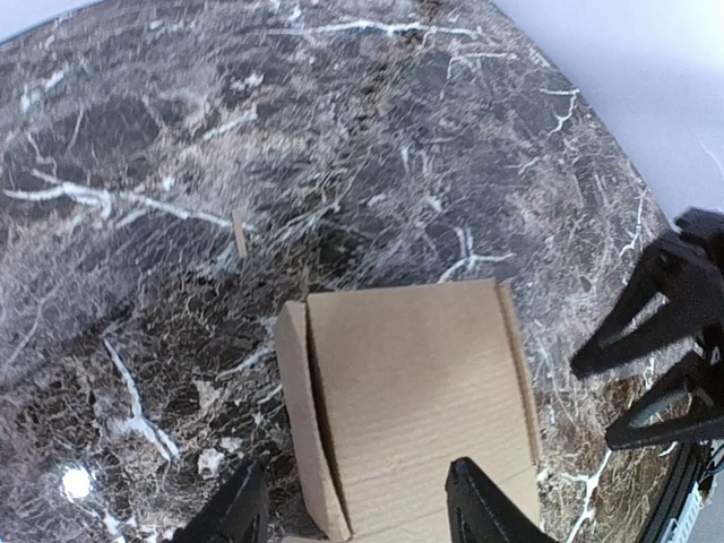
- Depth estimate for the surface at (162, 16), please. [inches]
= 10.0
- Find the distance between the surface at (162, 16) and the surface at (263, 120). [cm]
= 15.2
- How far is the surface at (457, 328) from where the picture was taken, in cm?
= 17.6
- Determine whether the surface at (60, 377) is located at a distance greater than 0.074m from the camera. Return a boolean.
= true
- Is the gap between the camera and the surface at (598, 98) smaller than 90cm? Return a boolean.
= true
